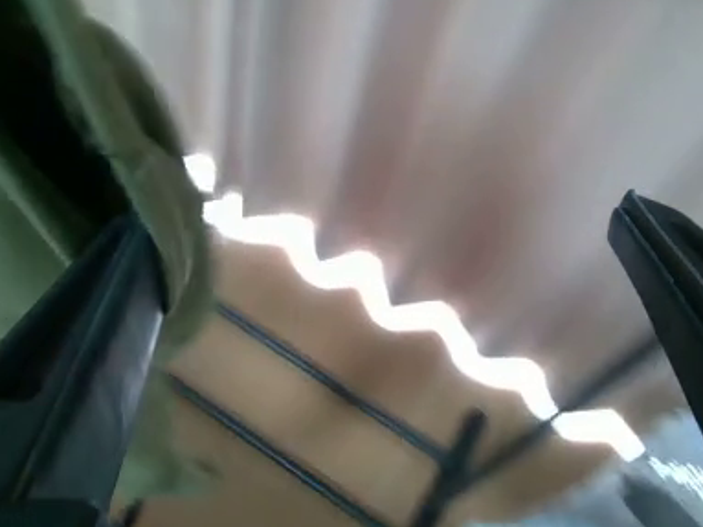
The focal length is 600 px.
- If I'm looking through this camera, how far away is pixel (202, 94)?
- Roughly 97.9cm.
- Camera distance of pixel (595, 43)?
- Roughly 64.1cm.
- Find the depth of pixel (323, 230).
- Roughly 113.2cm.
